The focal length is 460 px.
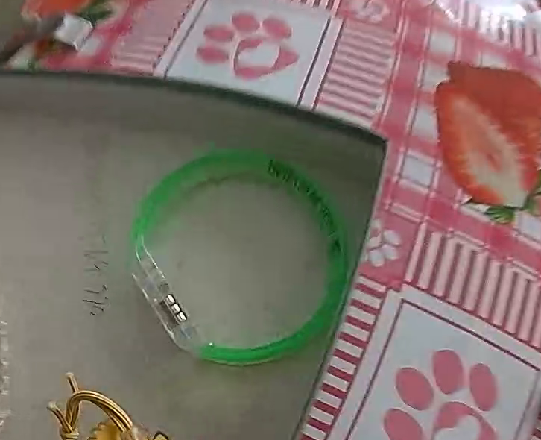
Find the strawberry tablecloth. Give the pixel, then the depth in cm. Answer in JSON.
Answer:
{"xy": [480, 300], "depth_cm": 16.2}

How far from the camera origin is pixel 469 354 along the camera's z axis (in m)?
0.155

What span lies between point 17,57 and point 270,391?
22.5 cm

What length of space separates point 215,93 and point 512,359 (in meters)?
0.145

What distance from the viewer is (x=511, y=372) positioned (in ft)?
0.497

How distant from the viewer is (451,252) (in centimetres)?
16.9

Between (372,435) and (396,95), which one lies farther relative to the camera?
(396,95)

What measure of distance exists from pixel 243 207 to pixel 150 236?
0.120ft

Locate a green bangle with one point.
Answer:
[241,278]

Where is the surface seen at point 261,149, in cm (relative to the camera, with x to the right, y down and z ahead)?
(-0.3, -2.7, 17.4)

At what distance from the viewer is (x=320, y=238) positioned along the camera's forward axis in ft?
0.548

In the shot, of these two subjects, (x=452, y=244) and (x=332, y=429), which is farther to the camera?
(x=452, y=244)

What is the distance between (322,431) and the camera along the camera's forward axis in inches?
5.79

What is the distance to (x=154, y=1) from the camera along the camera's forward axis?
232 millimetres

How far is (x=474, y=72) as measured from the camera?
20.1cm

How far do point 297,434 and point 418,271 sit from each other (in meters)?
0.078

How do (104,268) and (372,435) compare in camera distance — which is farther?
(104,268)

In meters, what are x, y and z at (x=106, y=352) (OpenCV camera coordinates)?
(-0.060, 0.048, 0.155)

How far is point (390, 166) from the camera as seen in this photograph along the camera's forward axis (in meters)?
0.184
